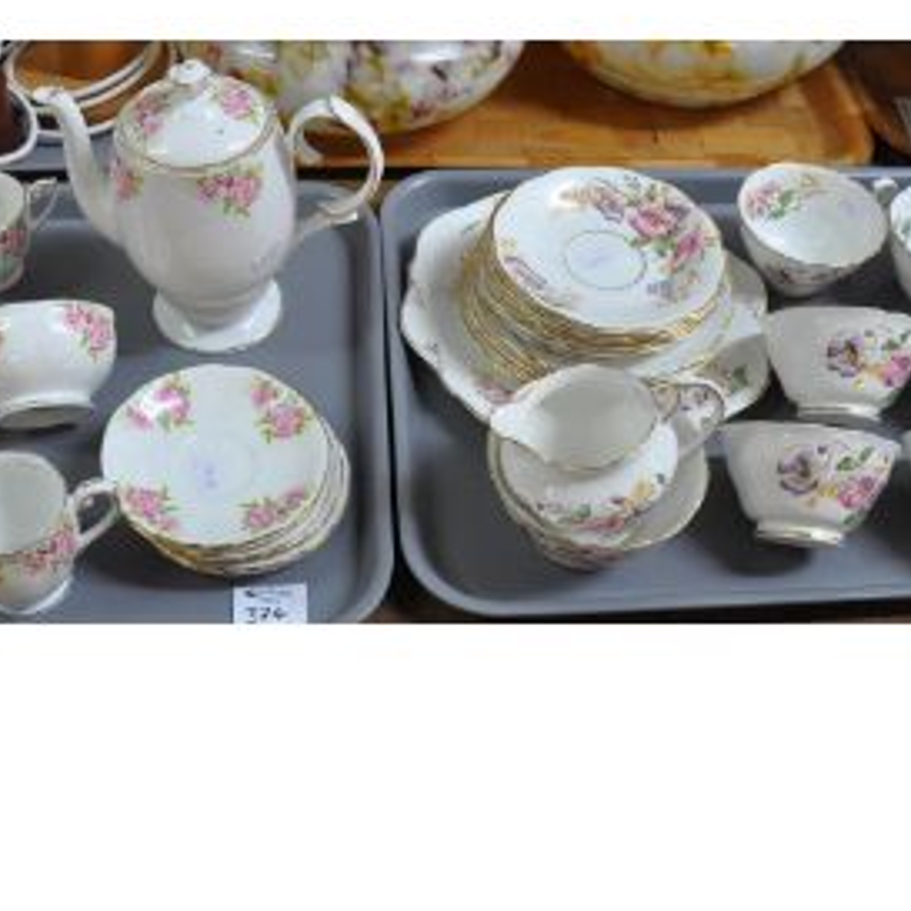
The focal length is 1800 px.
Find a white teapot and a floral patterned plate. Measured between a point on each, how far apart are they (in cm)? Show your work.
White teapot: at (208, 198), depth ≈ 109.0 cm
Floral patterned plate: at (488, 392), depth ≈ 116.5 cm
Offset across the image ≈ 21.2 cm
Depth offset = 116.5 - 109.0 = 7.5 cm
Distance = sqrt(offset across the image^2 + depth offset^2) = sqrt(21.2^2 + 7.5^2) = 22.5 cm
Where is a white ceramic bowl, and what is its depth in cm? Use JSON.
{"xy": [699, 68], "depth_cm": 134.6}
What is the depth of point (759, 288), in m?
1.223
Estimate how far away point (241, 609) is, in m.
1.080
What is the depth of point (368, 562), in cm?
109.5
